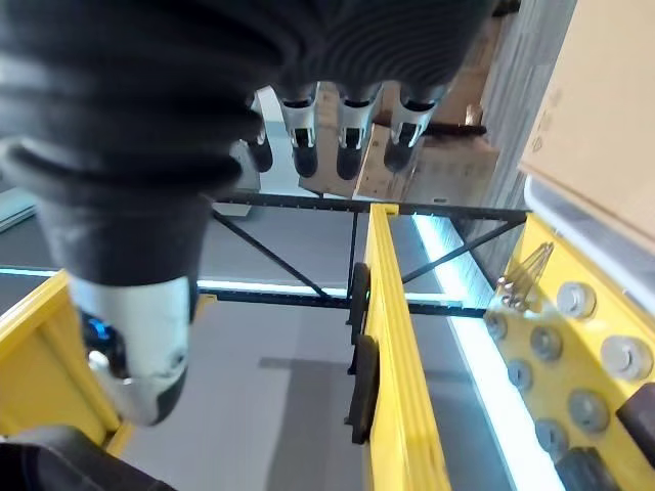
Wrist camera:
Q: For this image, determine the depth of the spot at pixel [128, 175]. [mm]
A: 68 millimeters.
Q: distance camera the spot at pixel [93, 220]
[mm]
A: Around 74 millimeters.
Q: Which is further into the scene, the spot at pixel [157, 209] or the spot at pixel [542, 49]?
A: the spot at pixel [542, 49]
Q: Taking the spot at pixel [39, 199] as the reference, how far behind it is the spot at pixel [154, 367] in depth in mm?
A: About 38 millimeters further away.
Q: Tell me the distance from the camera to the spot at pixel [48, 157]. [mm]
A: 67 millimeters from the camera.
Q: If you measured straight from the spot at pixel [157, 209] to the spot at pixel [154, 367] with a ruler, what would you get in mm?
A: Around 63 millimeters, point to point.
